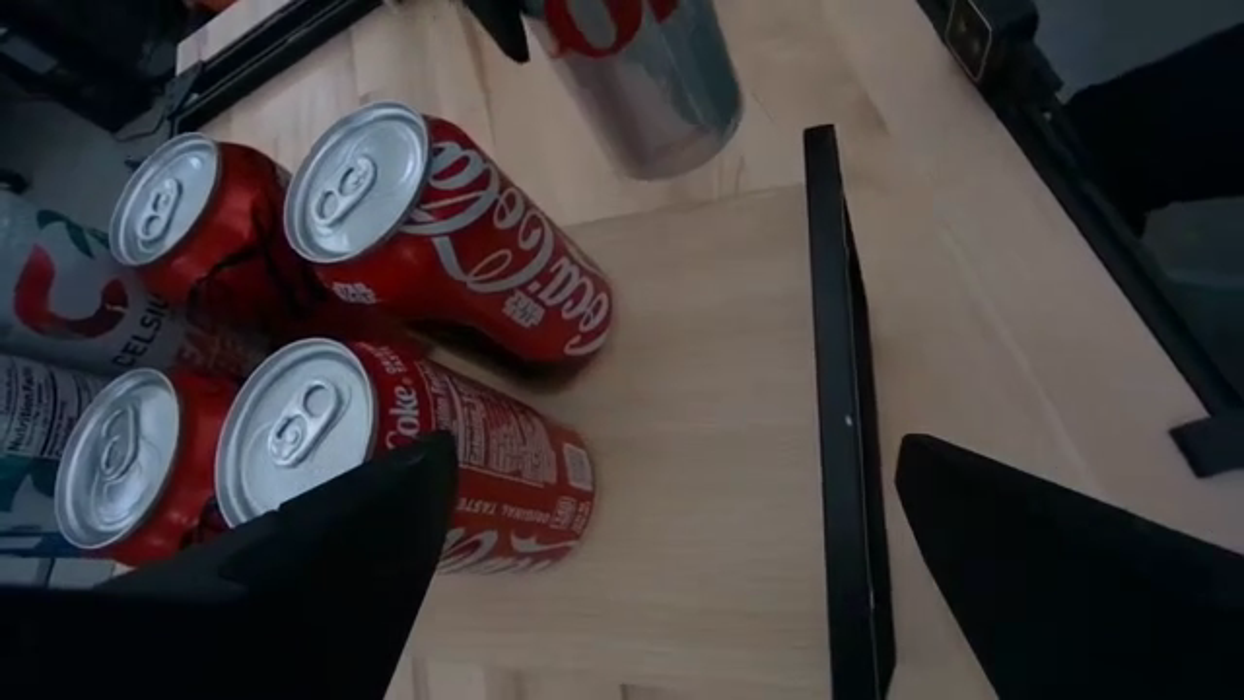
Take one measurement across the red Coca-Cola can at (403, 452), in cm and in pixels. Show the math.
Physical size ≈ 12.2 cm
Opposite edges: (229, 415), (594, 494)
Size in the image = √((594 − 229)² + (494 − 415)²) = 373 px
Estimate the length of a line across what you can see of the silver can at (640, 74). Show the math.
Physical size ≈ 6.1 cm
Opposite edges: (573, 97), (726, 46)
Size in the image = √((726 − 573)² + (97 − 46)²) = 161 px
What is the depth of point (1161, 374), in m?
0.32
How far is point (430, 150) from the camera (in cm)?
17.0
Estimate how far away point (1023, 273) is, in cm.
35.4
